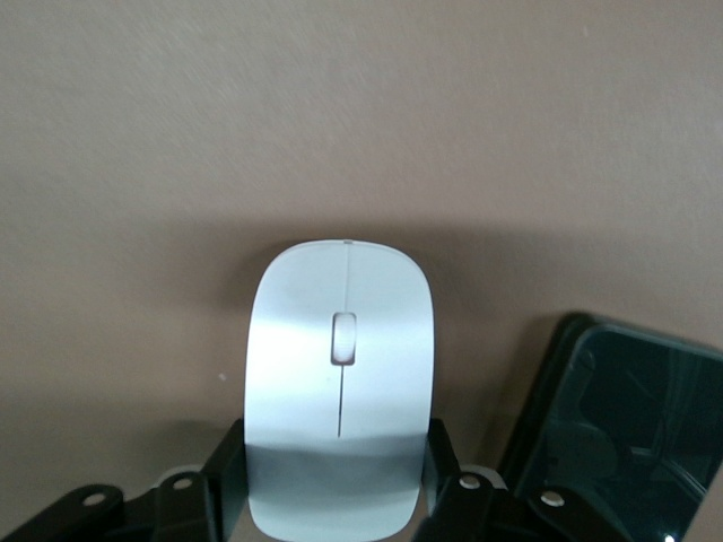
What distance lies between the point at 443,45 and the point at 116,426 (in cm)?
16.9

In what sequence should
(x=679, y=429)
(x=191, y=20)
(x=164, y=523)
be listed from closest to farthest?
1. (x=164, y=523)
2. (x=191, y=20)
3. (x=679, y=429)

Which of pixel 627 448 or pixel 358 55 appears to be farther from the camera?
pixel 627 448

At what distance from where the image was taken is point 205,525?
0.091 m

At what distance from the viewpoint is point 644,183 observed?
0.150 meters

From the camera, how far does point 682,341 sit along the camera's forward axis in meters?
0.159

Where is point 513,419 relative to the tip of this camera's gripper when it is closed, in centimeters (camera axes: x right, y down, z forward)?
(6.7, -0.7, 0.4)

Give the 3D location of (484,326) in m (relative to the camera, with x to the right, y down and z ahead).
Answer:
(0.043, 0.018, 0.157)

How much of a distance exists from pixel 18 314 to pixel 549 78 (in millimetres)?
189

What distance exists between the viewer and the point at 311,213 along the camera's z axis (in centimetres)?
14.3

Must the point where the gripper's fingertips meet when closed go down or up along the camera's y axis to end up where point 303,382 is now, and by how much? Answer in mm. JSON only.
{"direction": "up", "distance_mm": 30}

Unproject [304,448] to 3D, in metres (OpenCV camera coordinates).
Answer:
(-0.019, 0.053, 0.134)

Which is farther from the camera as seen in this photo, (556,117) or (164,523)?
(556,117)

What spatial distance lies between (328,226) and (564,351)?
9.3cm

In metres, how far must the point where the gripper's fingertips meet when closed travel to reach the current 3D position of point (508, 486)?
0.067

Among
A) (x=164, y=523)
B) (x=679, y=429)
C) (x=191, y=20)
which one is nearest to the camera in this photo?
(x=164, y=523)

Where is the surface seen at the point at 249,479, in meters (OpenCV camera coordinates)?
(-0.036, 0.064, 0.136)

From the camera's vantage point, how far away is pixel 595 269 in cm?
15.6

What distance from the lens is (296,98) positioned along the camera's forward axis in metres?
0.134

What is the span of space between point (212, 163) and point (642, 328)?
161mm

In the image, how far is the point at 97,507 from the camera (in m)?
0.103

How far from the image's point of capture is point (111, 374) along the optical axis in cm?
15.0

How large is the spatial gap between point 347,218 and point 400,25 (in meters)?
0.061

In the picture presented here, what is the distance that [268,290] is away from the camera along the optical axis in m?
0.132

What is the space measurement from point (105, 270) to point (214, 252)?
36mm

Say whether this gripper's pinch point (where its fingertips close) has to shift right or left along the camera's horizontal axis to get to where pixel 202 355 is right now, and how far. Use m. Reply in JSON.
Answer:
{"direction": "left", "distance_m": 0.046}

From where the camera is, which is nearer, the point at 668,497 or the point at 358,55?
the point at 358,55
